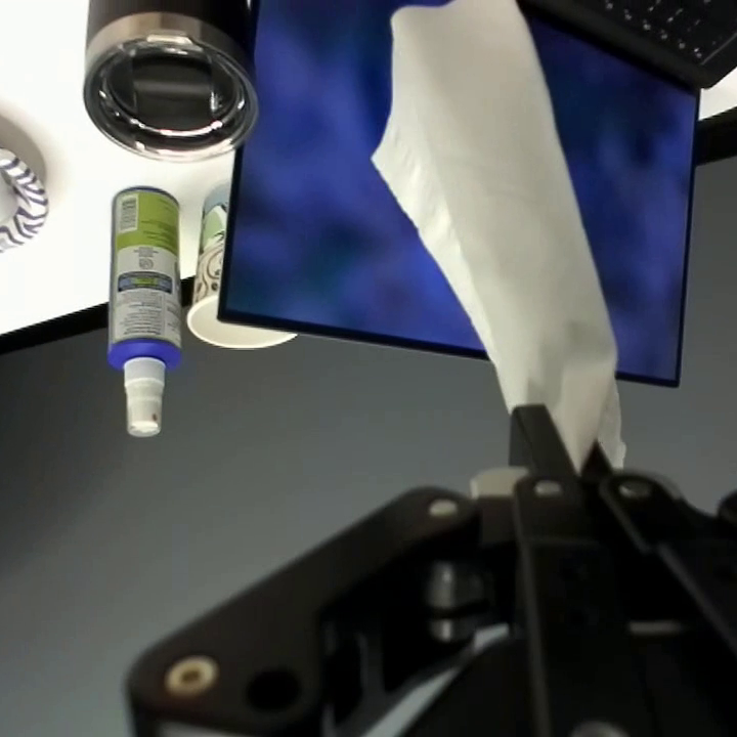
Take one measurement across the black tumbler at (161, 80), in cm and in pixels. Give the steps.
Physical span ≈ 6.6 cm
Opposite edges: (84, 80), (251, 80)
Apparent span = 251 - 84 = 167 px
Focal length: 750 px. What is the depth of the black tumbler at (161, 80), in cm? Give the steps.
Distance from the camera = focal length × physical span / apparent span = 750 × 6.6 / 167 = 29.6 cm
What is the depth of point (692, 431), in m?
1.904
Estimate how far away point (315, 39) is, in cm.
38.5
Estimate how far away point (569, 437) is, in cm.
15.1
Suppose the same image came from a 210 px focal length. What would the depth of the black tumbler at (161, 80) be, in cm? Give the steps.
Distance from the camera = focal length × physical span / apparent span = 210 × 6.6 / 167 = 8.3 cm
